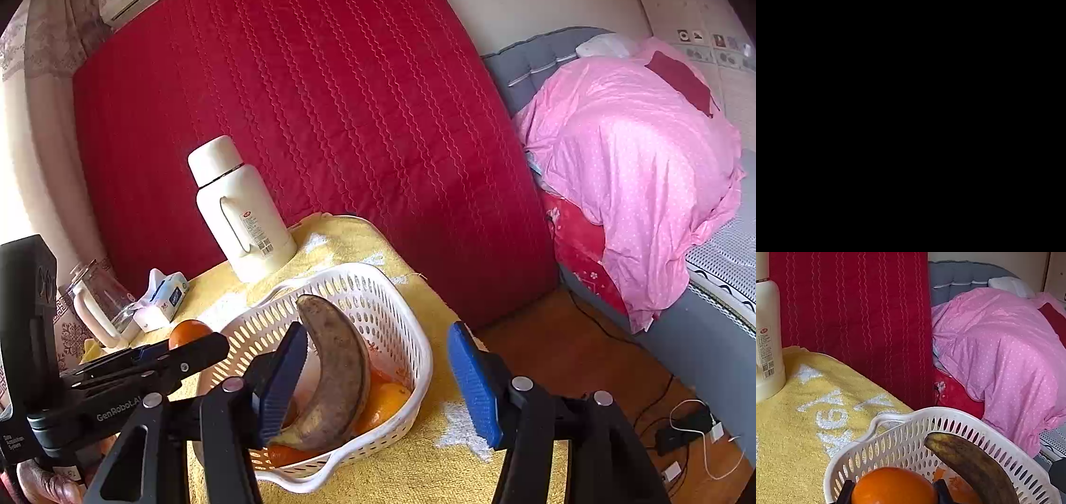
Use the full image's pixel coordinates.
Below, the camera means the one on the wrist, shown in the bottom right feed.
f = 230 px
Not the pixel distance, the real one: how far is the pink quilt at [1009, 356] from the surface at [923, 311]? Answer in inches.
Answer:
18.6
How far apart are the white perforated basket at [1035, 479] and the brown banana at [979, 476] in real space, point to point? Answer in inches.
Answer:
2.7
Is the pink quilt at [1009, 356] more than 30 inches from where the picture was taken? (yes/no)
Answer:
yes
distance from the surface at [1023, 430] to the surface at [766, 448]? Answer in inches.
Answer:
37.4
